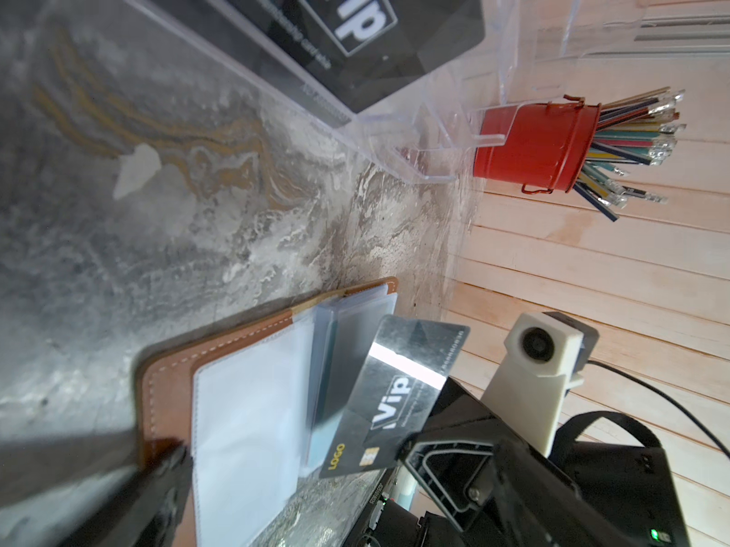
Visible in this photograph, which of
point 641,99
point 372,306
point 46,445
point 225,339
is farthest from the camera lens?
point 641,99

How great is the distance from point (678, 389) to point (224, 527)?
0.770 meters

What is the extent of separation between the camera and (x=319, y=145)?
0.391 ft

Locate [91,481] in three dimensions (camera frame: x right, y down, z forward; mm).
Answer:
(-69, 49, 70)

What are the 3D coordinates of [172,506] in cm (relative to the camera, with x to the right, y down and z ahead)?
(-5.3, 6.0, 7.8)

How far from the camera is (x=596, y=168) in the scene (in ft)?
1.221

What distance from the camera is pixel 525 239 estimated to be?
0.661 m

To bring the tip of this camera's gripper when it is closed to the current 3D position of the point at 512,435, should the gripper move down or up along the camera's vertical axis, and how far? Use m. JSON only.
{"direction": "down", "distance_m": 0.042}

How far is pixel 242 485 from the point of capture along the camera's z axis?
124mm

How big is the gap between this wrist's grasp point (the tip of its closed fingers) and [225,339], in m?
0.050

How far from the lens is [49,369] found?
0.057 m

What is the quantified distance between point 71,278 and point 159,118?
3.7 centimetres

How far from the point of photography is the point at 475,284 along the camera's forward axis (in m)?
0.699

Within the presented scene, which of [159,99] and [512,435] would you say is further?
[512,435]

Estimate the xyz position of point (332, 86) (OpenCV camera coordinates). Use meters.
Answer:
(-0.011, -0.053, 0.095)

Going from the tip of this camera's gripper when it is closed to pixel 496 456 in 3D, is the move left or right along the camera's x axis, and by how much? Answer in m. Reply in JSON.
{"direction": "right", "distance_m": 0.048}

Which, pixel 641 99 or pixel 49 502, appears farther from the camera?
pixel 641 99

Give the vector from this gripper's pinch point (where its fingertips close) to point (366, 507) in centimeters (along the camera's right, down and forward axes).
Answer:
(1.0, 25.1, 32.8)

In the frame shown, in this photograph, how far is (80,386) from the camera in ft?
0.206

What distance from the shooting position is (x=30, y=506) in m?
0.059

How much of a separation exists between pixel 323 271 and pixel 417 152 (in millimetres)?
117

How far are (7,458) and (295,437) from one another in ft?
0.370

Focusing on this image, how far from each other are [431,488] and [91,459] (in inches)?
6.85

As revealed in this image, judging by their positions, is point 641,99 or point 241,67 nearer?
point 241,67

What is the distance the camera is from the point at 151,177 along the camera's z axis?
0.217 ft

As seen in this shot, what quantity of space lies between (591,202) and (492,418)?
0.306 m

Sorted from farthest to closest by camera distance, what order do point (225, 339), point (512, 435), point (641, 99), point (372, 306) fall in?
point (641, 99) → point (512, 435) → point (372, 306) → point (225, 339)
